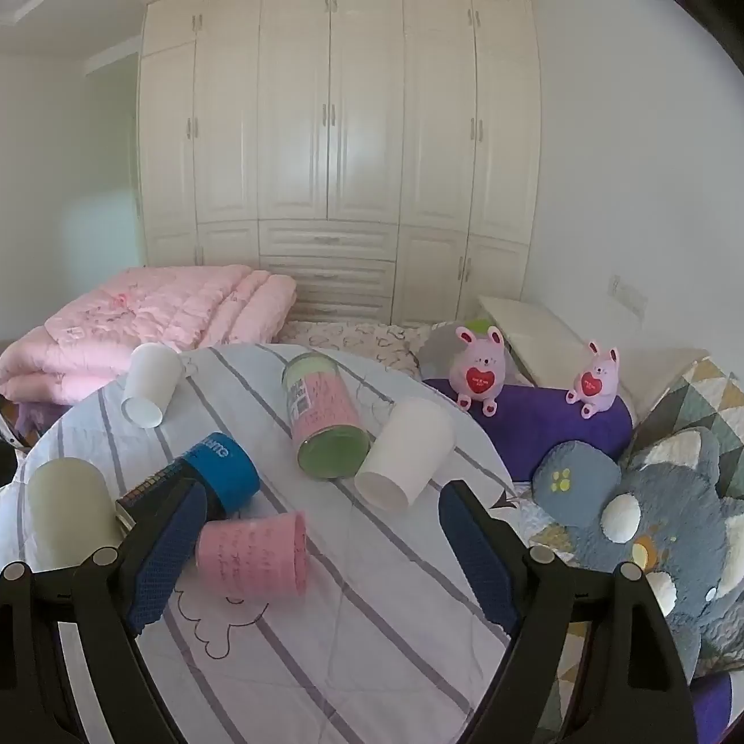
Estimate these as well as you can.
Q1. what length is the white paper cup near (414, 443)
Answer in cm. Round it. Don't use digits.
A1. ten centimetres

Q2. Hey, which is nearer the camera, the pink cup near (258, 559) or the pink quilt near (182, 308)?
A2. the pink cup

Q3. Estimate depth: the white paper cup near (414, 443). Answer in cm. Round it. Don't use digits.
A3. twenty-eight centimetres

